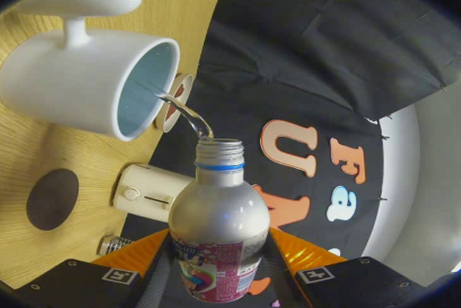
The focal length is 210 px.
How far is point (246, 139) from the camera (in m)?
0.92
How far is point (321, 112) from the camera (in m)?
1.00
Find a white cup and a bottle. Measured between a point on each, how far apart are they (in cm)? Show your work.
White cup: pixel (73, 73), depth ≈ 7.3 cm
Bottle: pixel (220, 211), depth ≈ 10.6 cm
Gap in the image plane ≈ 10.4 cm
Depth gap = 10.6 - 7.3 = 3.3 cm
Straight-line distance = √(gap in the image plane² + depth gap²) = √(10.4² + 3.3²) = 10.9 cm
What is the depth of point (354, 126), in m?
1.02
